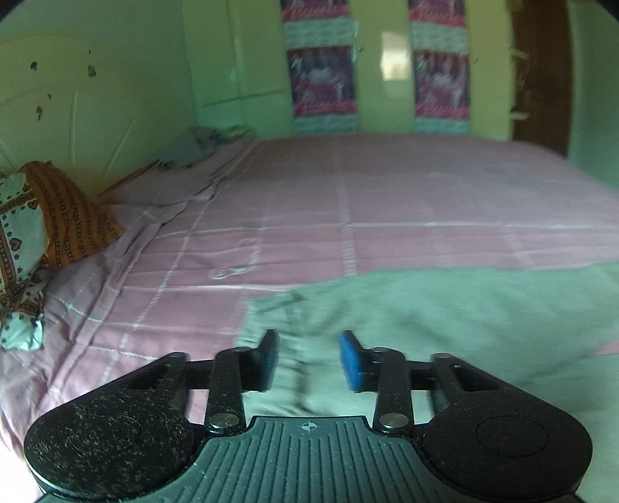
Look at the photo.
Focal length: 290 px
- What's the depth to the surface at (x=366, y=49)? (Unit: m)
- Roughly 1.413 meters.
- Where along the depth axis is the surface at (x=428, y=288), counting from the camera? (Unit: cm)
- Roughly 35.0 centimeters.
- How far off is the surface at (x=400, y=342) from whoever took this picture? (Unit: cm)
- Roughly 29.0 centimeters.
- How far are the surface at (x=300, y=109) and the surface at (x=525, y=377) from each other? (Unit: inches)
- Roughly 74.7 inches.
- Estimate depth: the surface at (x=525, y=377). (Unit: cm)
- Roughly 21.9 centimeters.
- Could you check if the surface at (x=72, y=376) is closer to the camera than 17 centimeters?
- Nope.
